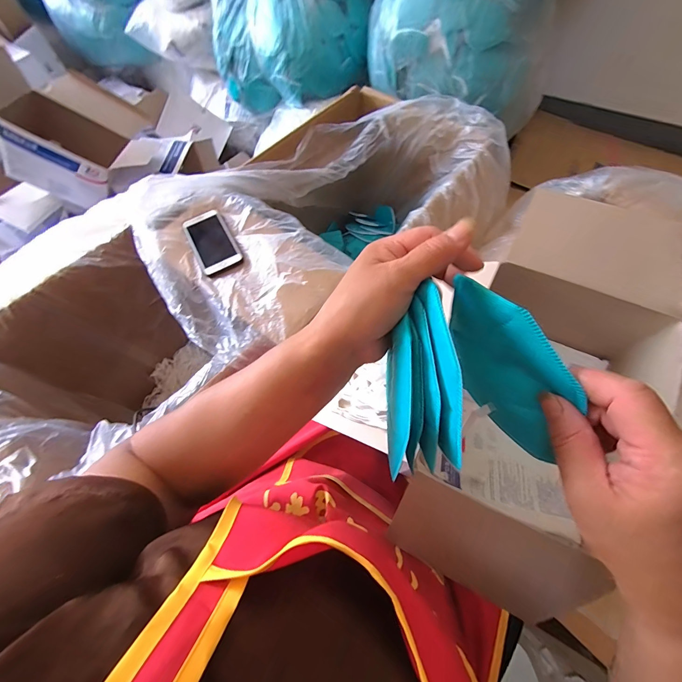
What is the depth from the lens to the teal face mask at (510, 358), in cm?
23.5
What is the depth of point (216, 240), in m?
0.637
